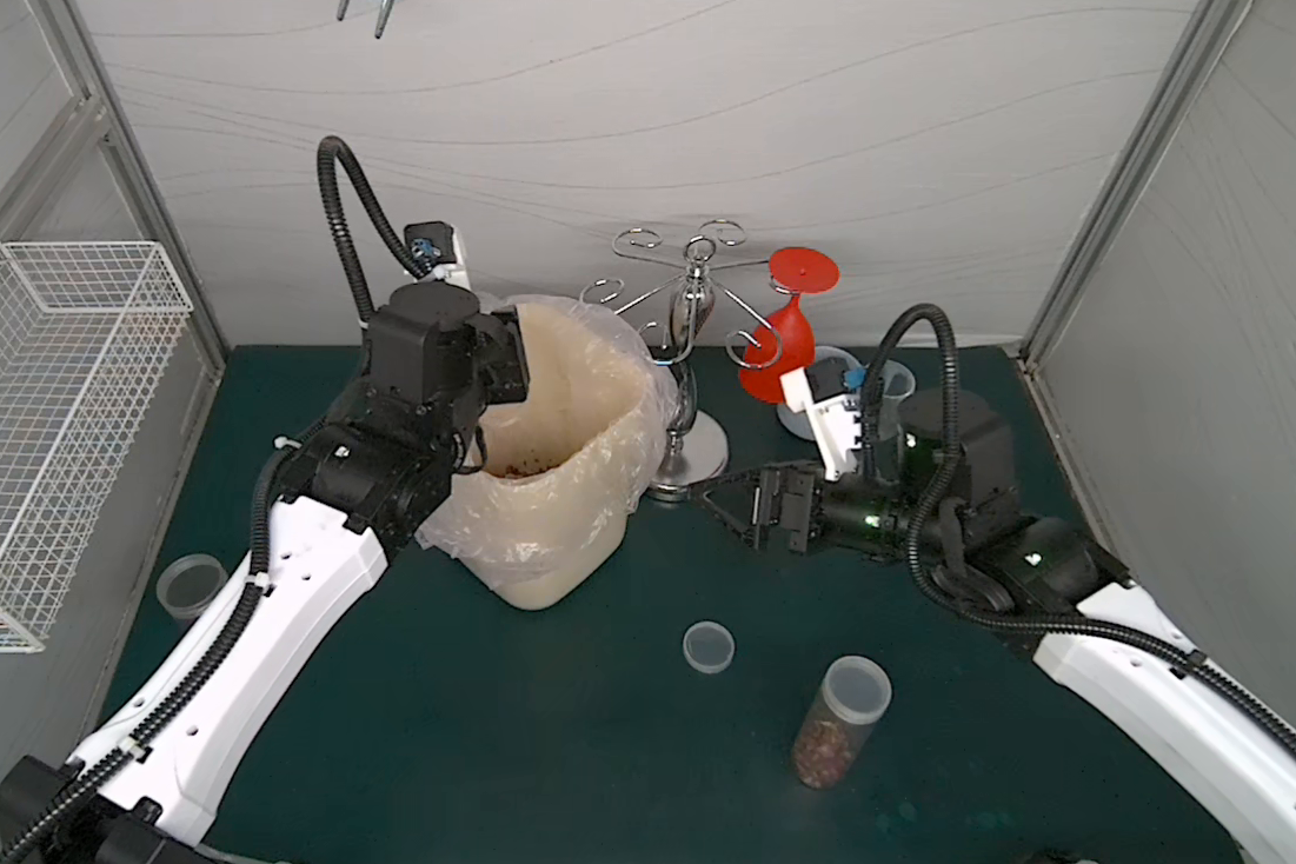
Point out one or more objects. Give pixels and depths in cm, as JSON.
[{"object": "jar with flowers right side", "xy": [856, 690], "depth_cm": 74.1}, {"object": "clear plastic jar lid", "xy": [708, 648], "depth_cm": 94.7}]
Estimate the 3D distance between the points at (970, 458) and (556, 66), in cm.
63.7
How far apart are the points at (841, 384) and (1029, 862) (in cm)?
42.2
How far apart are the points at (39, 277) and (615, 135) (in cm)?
61.6
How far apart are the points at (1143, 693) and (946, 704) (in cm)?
26.8
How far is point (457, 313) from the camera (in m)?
0.537
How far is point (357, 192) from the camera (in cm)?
56.3
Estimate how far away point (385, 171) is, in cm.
104.8
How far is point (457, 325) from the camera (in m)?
0.533
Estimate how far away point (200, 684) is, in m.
0.434
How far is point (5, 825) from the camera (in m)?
0.409
